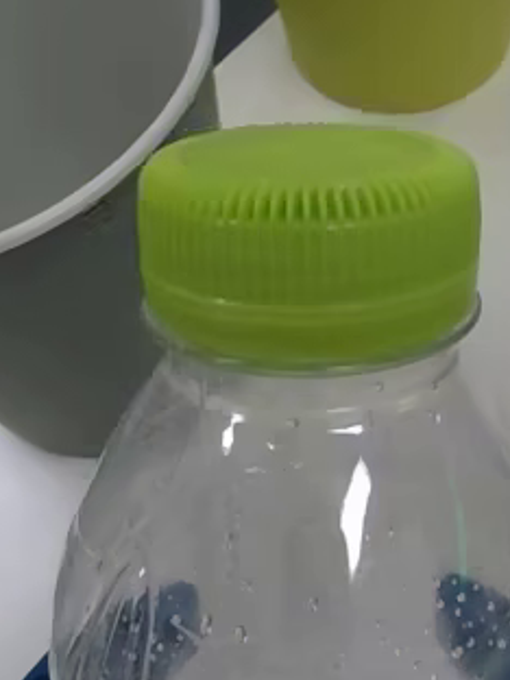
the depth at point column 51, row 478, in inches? 18.5in
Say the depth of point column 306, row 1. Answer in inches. 19.9in
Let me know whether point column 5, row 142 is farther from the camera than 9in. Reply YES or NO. YES
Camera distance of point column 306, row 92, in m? 0.584m
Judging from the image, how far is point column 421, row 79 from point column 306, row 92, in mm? 87mm
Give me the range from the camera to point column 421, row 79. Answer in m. 0.532m
